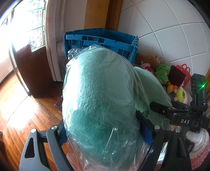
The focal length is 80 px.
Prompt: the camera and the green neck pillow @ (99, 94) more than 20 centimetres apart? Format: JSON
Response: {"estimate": false}

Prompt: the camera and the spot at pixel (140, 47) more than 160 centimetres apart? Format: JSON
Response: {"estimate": false}

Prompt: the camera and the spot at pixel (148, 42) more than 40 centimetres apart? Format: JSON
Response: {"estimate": true}

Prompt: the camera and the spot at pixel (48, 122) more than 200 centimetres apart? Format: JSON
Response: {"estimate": false}

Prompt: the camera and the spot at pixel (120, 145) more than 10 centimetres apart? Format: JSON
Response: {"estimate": false}

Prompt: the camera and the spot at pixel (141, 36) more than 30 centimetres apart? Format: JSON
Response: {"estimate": true}

